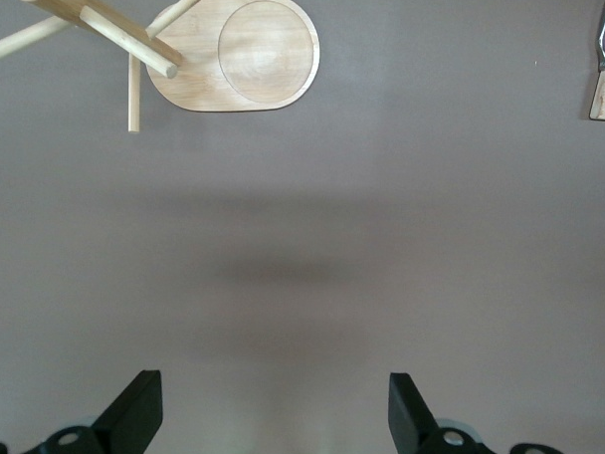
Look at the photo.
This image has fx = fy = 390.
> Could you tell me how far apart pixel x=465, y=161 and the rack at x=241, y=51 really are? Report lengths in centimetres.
33.2 cm
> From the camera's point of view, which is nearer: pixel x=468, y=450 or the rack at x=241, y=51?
pixel x=468, y=450
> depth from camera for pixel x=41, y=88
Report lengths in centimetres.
48.9 cm
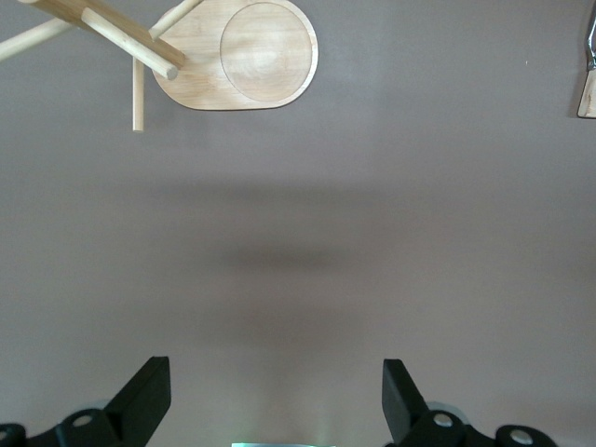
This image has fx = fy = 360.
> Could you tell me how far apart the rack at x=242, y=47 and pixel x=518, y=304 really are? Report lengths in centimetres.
58.3 cm
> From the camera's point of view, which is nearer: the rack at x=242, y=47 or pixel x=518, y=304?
the rack at x=242, y=47
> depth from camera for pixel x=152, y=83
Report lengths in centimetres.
47.7 cm
